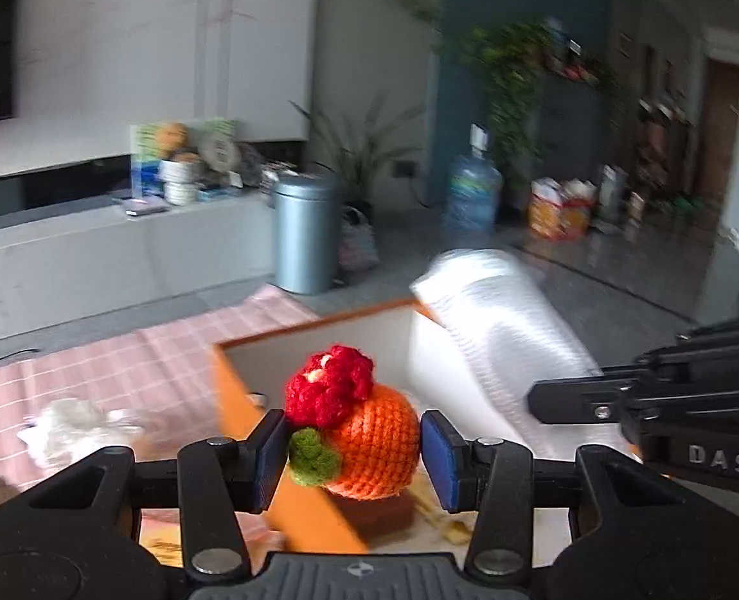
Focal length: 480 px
Q1. Say which is more distant from the camera: point <532, 336> or point <446, 235>.
A1. point <446, 235>

Q2. Distance from camera to point <718, 233>: does it exceed 8 meters? Answer yes or no.
A2. No.

Q3. I wonder if point <243, 57> is further away from the camera than point <707, 171>. Answer yes or no.
A3. No.

Q4. Depth estimate for point <274, 520>, please. In meters, please. No need to be exact. Number only.
A4. 0.3

Q5. camera to point <463, 110> distance pls
In meters, please. No need to be exact. Number only.
A5. 2.5

Q6. Tell me the distance between point <463, 110> and point <718, 233>. In meters, please. No need to be exact. Number only.
A6. 3.0

Q7. Distance from point <243, 57> to point <274, 520>? In meters, please. No need to be exact. Number only.
A7. 1.8

